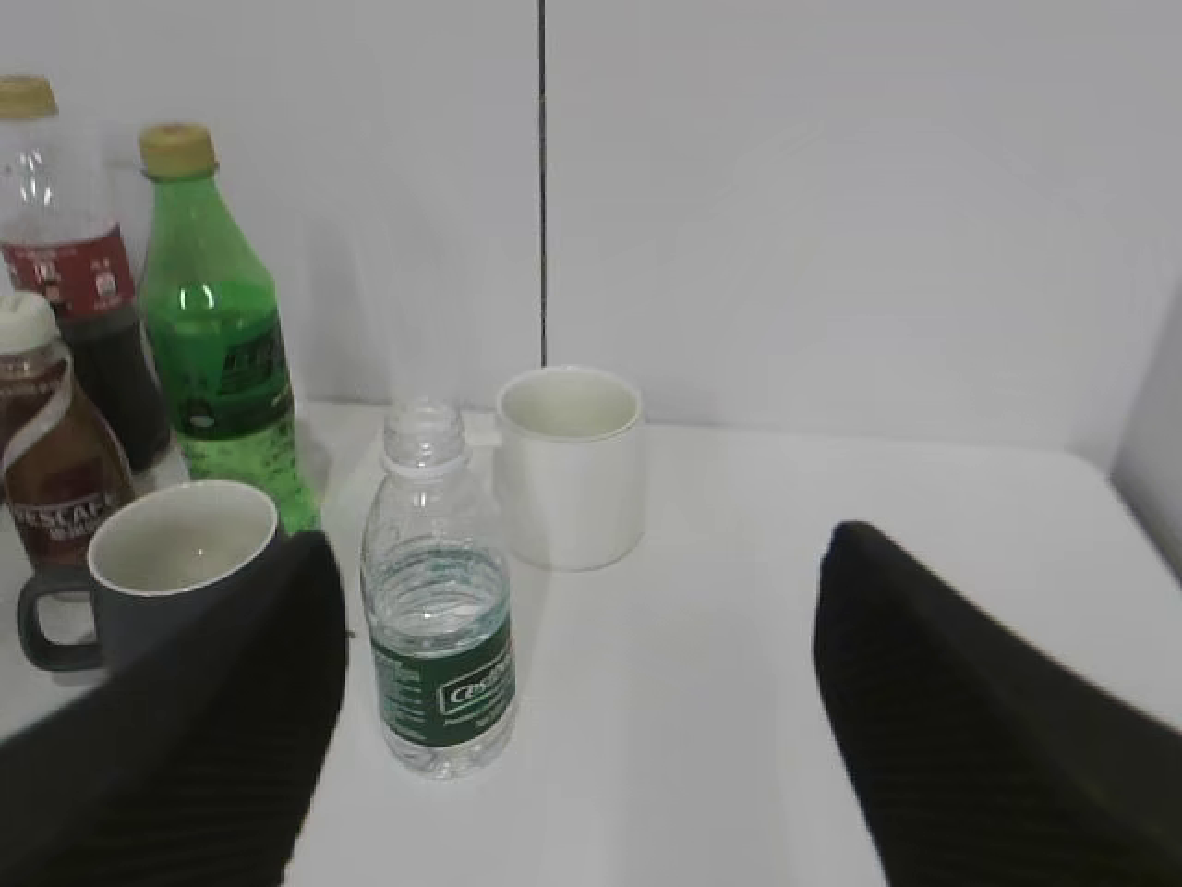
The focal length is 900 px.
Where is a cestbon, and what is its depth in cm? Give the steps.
Position in the image: (438, 601)
Edge pixels: (363, 599), (508, 578)
Size in pixels = sqrt((508 - 363)**2 + (599 - 578)**2) = 147 px
True size ~ 5.4 cm
Distance from the camera = focal length * true size / size in pixels = 900 * 5.4 / 147 = 33.1 cm
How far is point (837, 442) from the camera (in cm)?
59.1
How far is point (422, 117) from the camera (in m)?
0.524
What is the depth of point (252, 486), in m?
0.420
